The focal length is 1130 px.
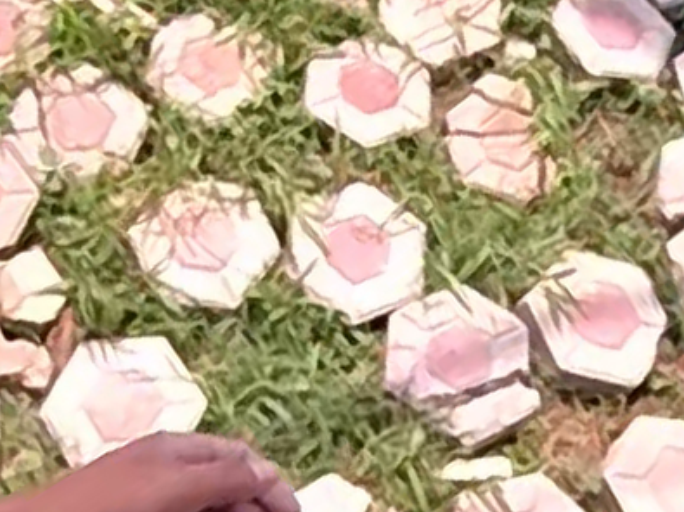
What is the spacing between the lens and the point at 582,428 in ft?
5.302

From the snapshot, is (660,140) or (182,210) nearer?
(182,210)

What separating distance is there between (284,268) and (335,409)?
0.217 m

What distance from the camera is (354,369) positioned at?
1.608m

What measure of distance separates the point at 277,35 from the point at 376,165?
0.278 m

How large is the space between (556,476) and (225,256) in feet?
1.827

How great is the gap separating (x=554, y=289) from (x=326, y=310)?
1.111 ft

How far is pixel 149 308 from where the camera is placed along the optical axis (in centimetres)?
158.4

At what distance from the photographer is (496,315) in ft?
5.427

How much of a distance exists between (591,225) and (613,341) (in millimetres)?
197

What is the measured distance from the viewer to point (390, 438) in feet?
5.166

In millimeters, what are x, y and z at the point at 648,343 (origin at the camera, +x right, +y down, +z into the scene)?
(444, 126, 1676)

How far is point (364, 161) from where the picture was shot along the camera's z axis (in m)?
1.718

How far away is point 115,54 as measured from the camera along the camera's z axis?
1741 millimetres

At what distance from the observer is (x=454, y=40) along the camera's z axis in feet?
6.117

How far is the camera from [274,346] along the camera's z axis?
160.4 cm

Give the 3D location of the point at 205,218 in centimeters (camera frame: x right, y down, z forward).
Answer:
(-20.1, -5.5, 164.3)

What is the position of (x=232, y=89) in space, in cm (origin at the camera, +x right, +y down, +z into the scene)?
(-17.2, -26.2, 175.4)

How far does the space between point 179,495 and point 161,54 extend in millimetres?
1315

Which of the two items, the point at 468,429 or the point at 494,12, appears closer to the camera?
the point at 468,429

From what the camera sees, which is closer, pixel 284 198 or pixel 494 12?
pixel 284 198
